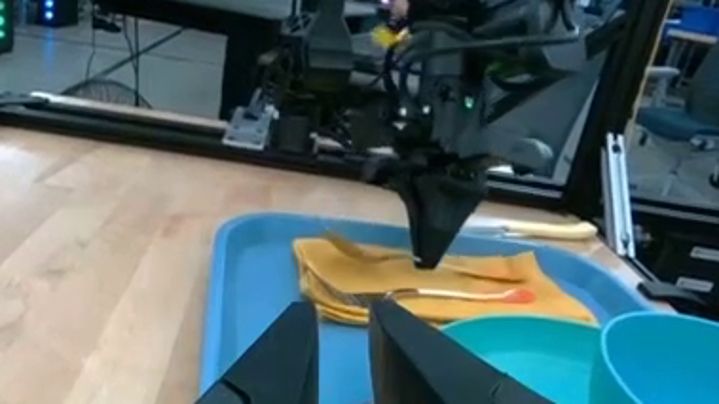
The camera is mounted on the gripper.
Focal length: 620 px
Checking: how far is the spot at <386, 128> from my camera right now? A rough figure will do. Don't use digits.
forty-nine centimetres
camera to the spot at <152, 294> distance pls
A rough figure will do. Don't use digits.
forty-three centimetres
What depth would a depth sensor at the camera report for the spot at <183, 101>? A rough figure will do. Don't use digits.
three hundred twenty-three centimetres
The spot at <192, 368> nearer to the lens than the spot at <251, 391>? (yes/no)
no
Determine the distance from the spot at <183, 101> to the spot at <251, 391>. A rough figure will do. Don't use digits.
three hundred thirty-four centimetres
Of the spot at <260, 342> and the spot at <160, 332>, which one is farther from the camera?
the spot at <160, 332>
